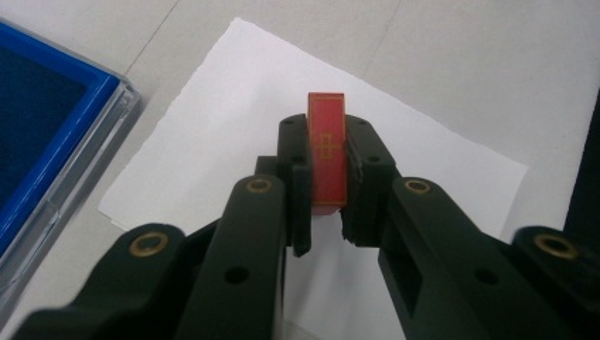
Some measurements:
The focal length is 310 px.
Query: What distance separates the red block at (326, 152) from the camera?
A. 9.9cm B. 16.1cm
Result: A. 9.9cm
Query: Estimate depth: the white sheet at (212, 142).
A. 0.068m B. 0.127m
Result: B. 0.127m
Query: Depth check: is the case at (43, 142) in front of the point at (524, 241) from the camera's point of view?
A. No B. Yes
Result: A. No
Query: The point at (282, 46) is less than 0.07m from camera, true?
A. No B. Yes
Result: A. No
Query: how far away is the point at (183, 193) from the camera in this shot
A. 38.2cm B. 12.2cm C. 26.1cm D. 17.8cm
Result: B. 12.2cm
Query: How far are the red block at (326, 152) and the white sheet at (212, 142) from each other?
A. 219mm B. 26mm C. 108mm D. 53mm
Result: D. 53mm
